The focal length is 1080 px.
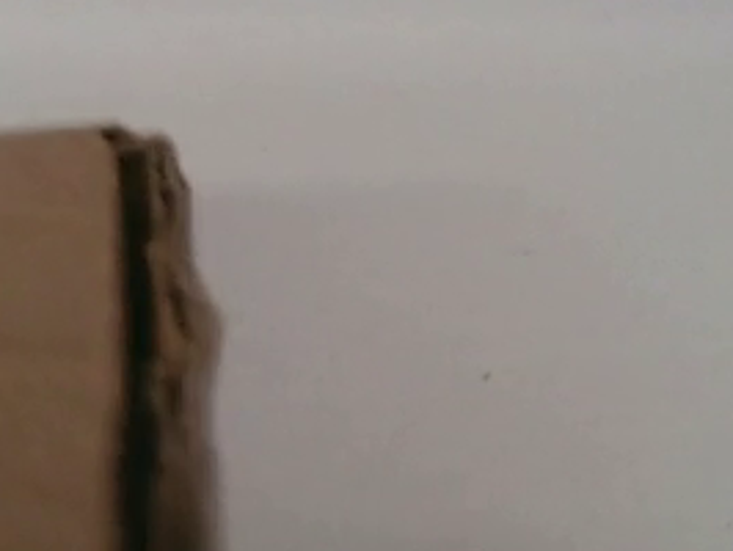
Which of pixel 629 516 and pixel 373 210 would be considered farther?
pixel 373 210

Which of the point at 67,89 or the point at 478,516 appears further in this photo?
the point at 67,89

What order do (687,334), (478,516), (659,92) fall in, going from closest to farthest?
1. (478,516)
2. (687,334)
3. (659,92)

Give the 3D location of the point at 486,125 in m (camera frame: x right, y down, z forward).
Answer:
(0.020, -0.025, 0.188)

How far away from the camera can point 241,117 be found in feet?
0.597

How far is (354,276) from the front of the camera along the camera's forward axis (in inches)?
6.50

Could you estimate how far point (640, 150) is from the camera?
0.619 feet

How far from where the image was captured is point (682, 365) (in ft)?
0.535

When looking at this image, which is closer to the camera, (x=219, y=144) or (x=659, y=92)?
(x=219, y=144)

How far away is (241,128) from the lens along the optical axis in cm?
18.0

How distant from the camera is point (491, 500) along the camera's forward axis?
145 mm

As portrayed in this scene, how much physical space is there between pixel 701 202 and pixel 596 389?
0.043 meters

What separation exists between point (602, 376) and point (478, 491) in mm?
28

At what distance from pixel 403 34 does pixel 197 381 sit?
8.1 cm

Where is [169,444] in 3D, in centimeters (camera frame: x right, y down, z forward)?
(-2.7, 2.3, 14.4)

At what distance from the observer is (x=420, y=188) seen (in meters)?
0.177

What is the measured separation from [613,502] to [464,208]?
0.175 feet

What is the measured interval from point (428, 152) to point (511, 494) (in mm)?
62

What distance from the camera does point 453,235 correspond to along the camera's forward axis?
6.79 inches

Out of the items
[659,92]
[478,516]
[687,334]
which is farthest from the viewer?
[659,92]

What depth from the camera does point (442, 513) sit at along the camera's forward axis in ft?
0.470

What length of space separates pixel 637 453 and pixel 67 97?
0.350 feet

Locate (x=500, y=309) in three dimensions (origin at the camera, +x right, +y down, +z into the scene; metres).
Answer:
(0.020, 0.005, 0.165)
